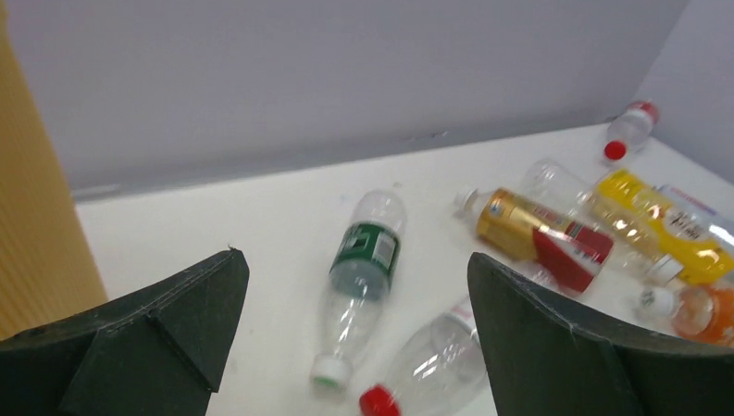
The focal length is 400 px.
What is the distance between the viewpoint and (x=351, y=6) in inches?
20.14

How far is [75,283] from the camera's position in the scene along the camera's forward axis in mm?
215

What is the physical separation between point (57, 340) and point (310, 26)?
1.668 ft

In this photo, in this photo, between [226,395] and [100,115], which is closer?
[226,395]

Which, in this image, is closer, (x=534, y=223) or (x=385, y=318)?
(x=385, y=318)

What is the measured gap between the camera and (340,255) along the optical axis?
1.315 feet

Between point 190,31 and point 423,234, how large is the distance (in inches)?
14.28

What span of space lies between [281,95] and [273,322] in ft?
1.018

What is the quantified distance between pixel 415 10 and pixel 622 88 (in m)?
0.545

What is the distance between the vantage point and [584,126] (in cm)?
85.5

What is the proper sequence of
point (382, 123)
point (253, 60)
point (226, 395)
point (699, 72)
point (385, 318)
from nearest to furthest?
point (226, 395), point (385, 318), point (253, 60), point (382, 123), point (699, 72)

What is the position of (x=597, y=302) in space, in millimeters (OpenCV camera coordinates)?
(262, 107, 450)

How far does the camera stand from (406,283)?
0.443 m

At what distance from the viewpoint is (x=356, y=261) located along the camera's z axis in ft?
1.263

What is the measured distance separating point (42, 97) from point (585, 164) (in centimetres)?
76.6

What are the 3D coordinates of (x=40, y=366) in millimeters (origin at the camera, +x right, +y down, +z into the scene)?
(-47, 23, 57)

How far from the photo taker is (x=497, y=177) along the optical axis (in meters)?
0.621

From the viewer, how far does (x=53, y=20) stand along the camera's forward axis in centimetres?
40.1

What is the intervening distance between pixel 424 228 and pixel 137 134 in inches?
15.02

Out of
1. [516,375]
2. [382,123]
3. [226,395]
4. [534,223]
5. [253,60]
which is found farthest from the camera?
[382,123]

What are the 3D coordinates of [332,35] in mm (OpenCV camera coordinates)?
(-45, -224, 526)

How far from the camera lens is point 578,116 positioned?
2.719 feet

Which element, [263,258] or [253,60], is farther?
[253,60]
